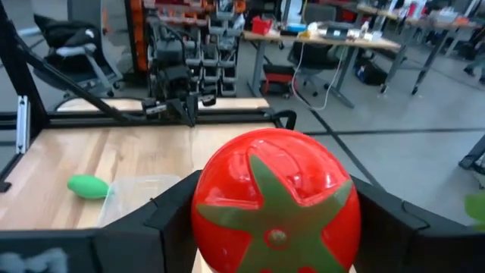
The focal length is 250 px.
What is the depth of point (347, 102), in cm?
295.5
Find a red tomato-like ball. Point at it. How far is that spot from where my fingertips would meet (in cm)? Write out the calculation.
Where the fingertips would meet: at (267, 178), depth ≈ 10.9 cm
Red tomato-like ball: at (276, 212), depth ≈ 6.5 cm
Ahead = object depth − fingertip depth = 6.5 − 10.9 = -4.4 cm
Right of the fingertips ≈ -0.2 cm
Down from the fingertips ≈ 0.2 cm
Distance = √(ahead² + right² + down²) = √((-4.4)² + (-0.2)² + 0.2²) = 4.4 cm
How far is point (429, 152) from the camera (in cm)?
236.0
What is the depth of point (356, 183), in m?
0.087
